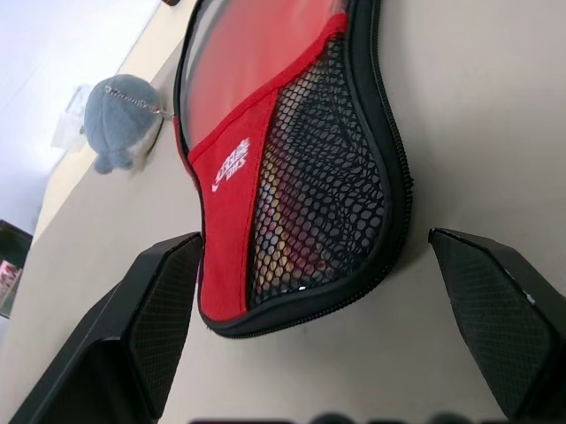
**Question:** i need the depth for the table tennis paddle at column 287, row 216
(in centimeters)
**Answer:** 13.9 cm

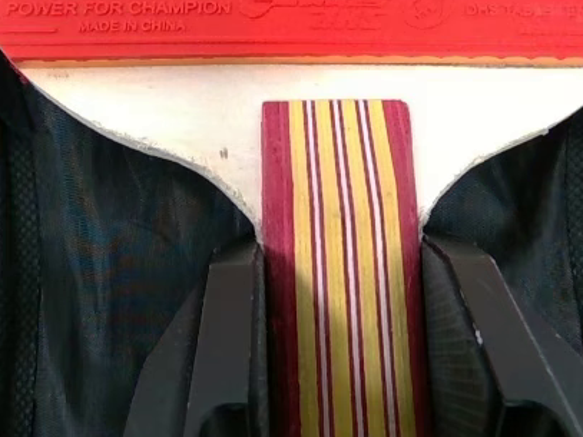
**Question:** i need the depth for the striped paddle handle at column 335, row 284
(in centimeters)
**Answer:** 8.4 cm

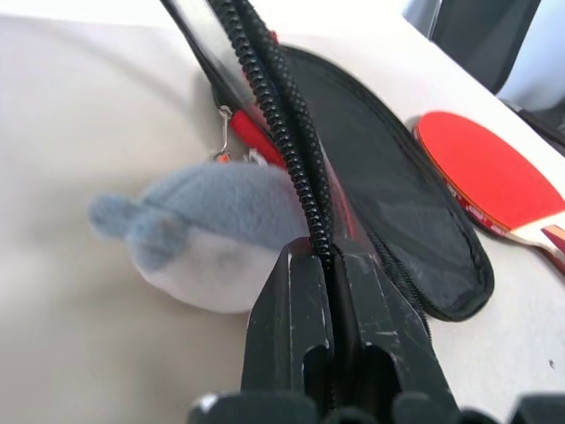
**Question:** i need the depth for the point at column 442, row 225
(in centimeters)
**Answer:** 27.9 cm

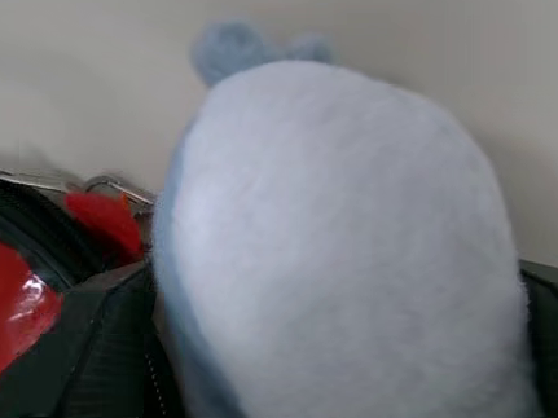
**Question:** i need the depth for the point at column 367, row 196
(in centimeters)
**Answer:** 7.5 cm

